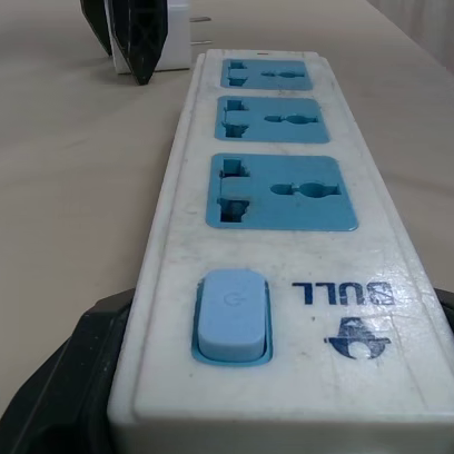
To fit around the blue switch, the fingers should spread 1.2 cm.
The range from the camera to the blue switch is 6.9 cm.
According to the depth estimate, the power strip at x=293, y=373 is 6.7 cm from the camera.
